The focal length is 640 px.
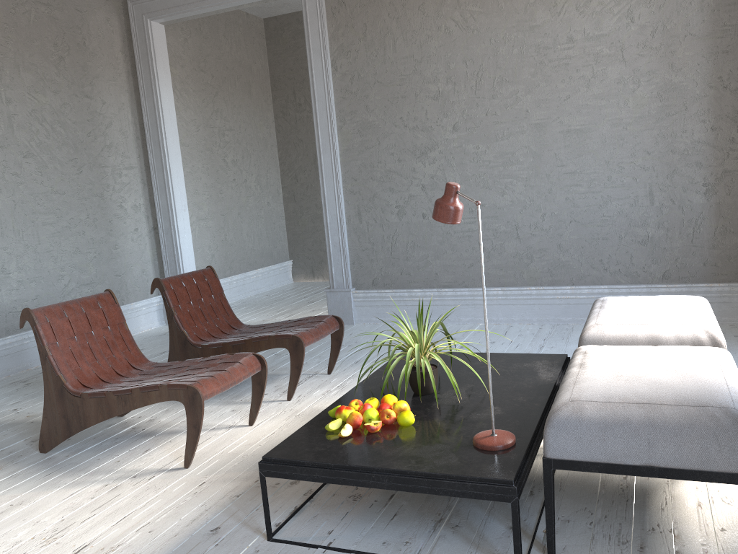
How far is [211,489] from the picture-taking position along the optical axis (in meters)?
2.54

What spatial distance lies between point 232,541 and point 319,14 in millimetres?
4180

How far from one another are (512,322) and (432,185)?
1.23 meters

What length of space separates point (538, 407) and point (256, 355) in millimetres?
1449

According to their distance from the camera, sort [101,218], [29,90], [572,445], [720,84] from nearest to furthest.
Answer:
[572,445]
[720,84]
[29,90]
[101,218]

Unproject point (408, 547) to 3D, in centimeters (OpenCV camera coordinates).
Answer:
(4, 85, 202)

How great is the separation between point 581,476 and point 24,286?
4.29 meters

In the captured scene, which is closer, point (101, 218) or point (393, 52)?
point (393, 52)

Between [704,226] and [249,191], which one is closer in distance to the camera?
[704,226]

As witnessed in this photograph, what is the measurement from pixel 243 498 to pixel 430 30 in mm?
3681

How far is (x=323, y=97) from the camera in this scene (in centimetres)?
518

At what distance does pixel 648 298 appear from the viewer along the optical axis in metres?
3.17

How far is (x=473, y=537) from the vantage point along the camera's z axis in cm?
204

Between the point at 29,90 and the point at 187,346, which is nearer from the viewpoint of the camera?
the point at 187,346

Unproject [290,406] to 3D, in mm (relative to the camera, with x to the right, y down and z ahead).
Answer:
(-576, 700, 3453)

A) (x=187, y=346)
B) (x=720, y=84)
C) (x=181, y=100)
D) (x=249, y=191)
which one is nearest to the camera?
(x=187, y=346)

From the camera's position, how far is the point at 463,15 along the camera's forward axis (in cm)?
470

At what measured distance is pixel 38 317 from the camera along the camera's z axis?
2.98 metres

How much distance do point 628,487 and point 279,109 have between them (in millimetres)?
6794

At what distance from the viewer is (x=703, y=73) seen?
420 cm

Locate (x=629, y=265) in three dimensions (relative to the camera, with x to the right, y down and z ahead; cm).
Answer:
(166, -8, 456)

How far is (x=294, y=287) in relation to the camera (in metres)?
7.85

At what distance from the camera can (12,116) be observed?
474 centimetres
